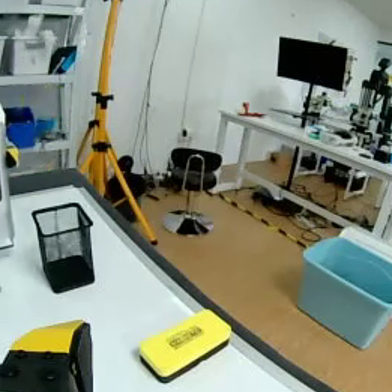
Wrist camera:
greater camera distance (the eraser located at <183, 343>, the surface at <121, 155>) - the surface at <121, 155>
nearer the camera, the surface at <230, 256> or the surface at <80, 224> - the surface at <80, 224>
estimated depth of the surface at <202, 163> - 1.87 metres
the surface at <268, 246> depth (from camera) - 2.09 metres
closest between the surface at <159, 56> and the surface at <340, 24> - the surface at <159, 56>
